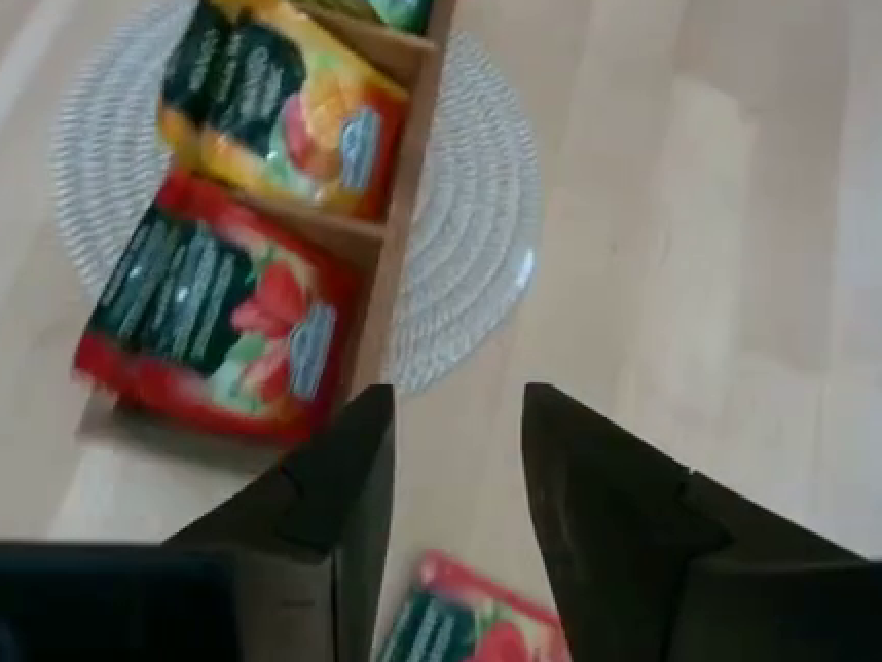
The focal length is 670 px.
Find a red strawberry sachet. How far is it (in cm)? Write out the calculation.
Position in the image: (218, 323)
Endpoints: (182, 420), (277, 229)
Apparent span = √((277 − 182)² + (420 − 229)²) = 213 px
Physical span ≈ 6.7 cm
Distance = focal length × physical span ÷ apparent span = 670 × 6.7 ÷ 213 = 21.1 cm
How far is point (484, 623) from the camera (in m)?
0.237
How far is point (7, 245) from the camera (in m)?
0.245
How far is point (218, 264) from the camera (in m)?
0.201
